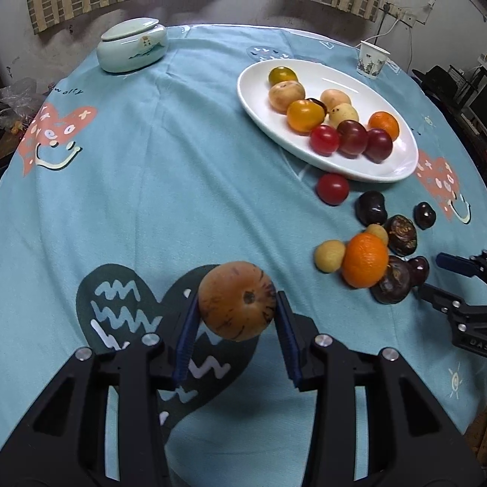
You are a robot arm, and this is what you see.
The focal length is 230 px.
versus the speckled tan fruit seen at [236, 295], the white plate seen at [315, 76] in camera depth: farther
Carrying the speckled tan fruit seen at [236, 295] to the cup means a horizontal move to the right in the frame.
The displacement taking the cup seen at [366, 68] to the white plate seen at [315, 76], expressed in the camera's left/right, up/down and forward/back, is 0.162 metres left, 0.119 metres down and 0.059 metres back.
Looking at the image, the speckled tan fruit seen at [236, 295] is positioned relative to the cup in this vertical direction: down.
